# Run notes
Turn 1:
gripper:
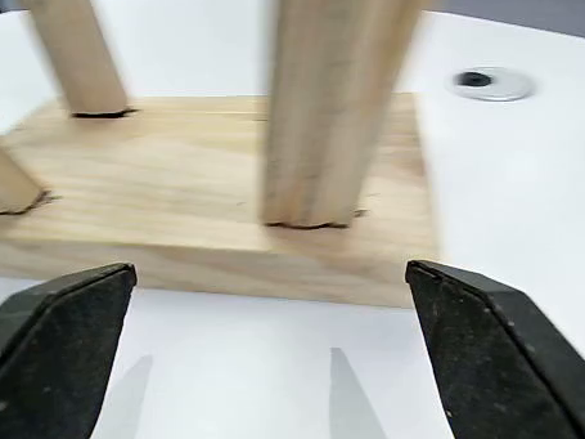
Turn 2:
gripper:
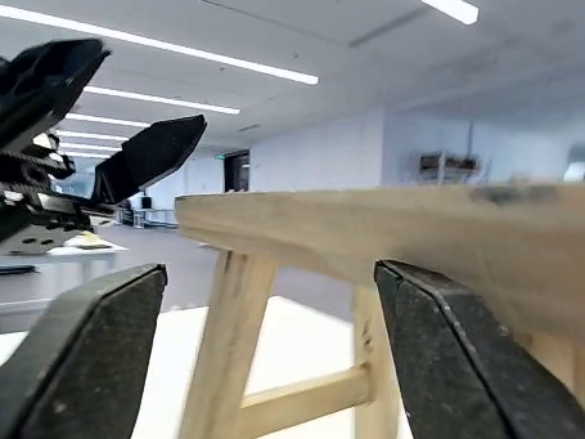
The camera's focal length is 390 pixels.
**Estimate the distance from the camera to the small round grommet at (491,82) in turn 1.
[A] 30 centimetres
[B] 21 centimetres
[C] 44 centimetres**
[A]

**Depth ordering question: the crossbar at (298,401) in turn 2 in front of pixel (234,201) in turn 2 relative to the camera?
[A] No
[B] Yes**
[A]

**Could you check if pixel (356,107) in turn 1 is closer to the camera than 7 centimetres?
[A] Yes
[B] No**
[B]

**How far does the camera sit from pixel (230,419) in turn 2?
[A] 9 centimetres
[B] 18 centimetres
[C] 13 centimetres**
[B]

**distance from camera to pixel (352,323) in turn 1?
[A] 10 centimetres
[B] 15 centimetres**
[B]

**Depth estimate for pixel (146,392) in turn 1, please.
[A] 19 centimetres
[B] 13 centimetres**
[B]

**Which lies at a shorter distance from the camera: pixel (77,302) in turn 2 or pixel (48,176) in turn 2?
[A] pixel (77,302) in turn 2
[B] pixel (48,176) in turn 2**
[A]

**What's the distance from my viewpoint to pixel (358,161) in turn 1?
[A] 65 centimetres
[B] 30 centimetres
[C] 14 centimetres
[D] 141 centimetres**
[C]

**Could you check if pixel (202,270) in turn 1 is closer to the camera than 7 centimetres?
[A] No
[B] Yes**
[A]

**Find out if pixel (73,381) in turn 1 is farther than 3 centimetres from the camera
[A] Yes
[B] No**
[A]

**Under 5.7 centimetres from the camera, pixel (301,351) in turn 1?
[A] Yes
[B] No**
[B]

